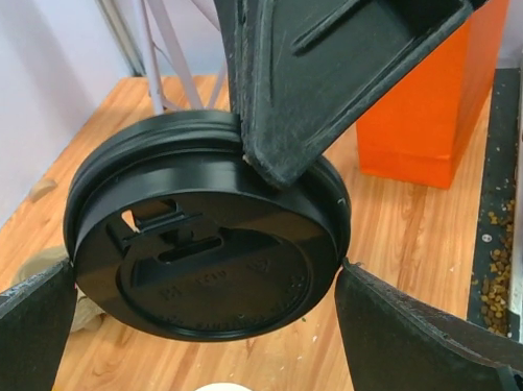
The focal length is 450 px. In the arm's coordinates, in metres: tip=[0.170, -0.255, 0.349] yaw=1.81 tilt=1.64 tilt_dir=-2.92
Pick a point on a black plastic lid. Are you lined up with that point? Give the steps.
Black plastic lid: pixel (208, 246)
Spot straight below the gripper: (205, 271)
Gap right in the picture ≈ 0.007 m
Gap up in the picture ≈ -0.005 m, ignoring height (the point only appears above the landing spot because of the viewpoint)
Picture right, in the arm's axes = (cos(yaw), sin(yaw)) = (cos(1.81), sin(1.81)) = (-0.237, 0.972)
Picture up, in the arm's axes = (-sin(yaw), cos(yaw)) = (-0.972, -0.237)
Move = gap right × picture right + gap up × picture up = 0.007 × (-0.237, 0.972) + (-0.005) × (-0.972, -0.237) = (0.003, 0.008) m
Target = tip + move = (0.170, -0.255) + (0.003, 0.008) = (0.173, -0.247) m
Distance to move = √(0.003² + 0.008²) = 0.009 m
Lined up (within 0.02 m)? 0.009 < 0.02, so yes
